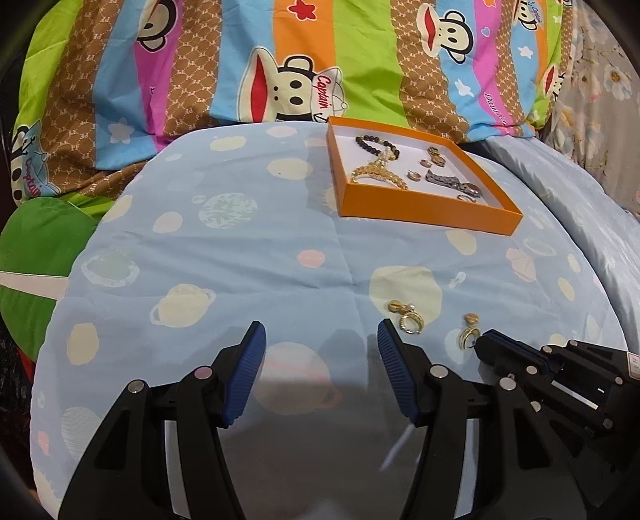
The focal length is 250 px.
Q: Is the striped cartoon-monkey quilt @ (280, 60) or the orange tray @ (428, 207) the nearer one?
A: The orange tray, it seems.
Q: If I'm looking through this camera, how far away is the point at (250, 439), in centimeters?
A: Roughly 9.2 cm from the viewpoint.
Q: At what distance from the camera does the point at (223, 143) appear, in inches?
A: Maybe 11.6 in.
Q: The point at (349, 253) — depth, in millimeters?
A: I'd estimate 178 mm.
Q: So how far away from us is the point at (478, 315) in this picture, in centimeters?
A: Its depth is about 14.8 cm.
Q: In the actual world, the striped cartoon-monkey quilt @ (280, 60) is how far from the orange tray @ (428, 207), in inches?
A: Somewhere around 15.6 in.
